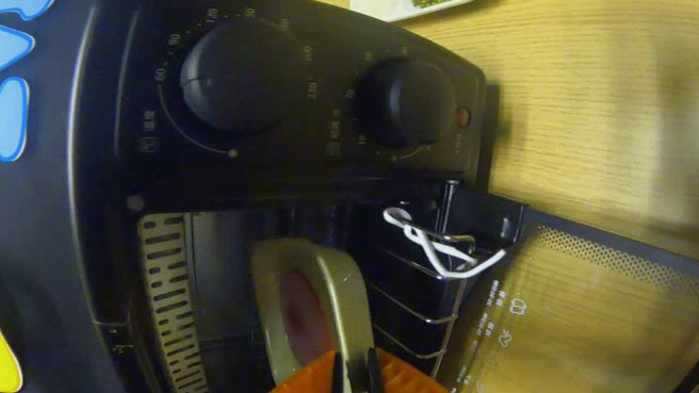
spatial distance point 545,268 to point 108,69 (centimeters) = 20.8
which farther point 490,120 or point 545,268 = point 490,120
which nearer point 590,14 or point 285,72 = point 285,72
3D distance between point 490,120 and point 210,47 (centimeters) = 16.0
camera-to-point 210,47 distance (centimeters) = 7.7
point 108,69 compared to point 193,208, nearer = point 108,69
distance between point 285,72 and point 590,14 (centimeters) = 16.2
